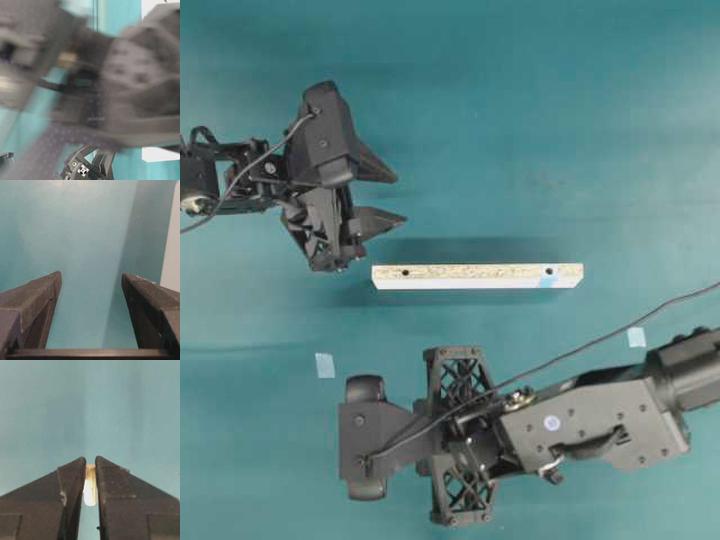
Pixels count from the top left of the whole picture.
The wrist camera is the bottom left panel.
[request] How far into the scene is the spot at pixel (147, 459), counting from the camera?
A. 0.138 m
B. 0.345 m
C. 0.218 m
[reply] C. 0.218 m
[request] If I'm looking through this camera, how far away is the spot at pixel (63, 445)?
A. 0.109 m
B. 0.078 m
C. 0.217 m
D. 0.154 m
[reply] C. 0.217 m
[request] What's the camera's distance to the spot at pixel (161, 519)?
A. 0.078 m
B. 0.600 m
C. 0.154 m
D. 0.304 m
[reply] A. 0.078 m
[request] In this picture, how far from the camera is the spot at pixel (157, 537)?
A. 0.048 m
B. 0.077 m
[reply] B. 0.077 m
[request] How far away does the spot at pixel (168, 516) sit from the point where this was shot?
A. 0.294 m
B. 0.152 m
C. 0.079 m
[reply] C. 0.079 m
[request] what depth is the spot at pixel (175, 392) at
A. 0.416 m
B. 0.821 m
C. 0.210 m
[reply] C. 0.210 m
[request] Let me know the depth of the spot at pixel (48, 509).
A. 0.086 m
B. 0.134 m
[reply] A. 0.086 m
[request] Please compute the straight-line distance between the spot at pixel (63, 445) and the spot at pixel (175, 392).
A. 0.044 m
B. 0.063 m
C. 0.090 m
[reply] C. 0.090 m
